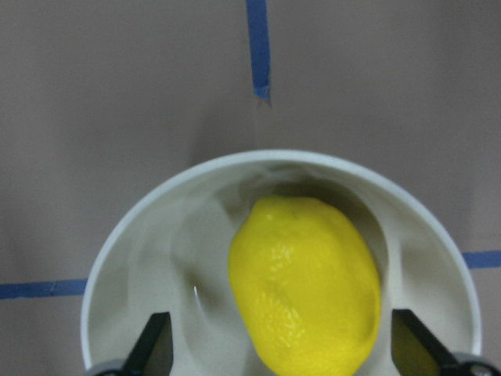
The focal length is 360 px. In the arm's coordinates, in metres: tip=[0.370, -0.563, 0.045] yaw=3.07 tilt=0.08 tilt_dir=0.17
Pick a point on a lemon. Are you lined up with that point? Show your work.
Lemon: pixel (305, 286)
Spot straight below the gripper: (278, 319)
Error right in the image ≈ 0.012 m
Error up in the image ≈ 0.018 m
Image right, in the arm's axes = (cos(yaw), sin(yaw)) = (cos(3.07), sin(3.07)) = (-0.997, 0.072)
Image up, in the arm's axes = (-sin(yaw), cos(yaw)) = (-0.072, -0.997)
Move = error right · image right + error up · image up = 0.012 · (-0.997, 0.072) + 0.018 · (-0.072, -0.997) = (-0.013, -0.017) m
Target = tip + move = (0.370, -0.563) + (-0.013, -0.017) = (0.357, -0.580) m
Distance to move = √((-0.013)² + (-0.017)²) = 0.021 m
Lined up (within 0.02 m)? 0.021 ≥ 0.02, so no
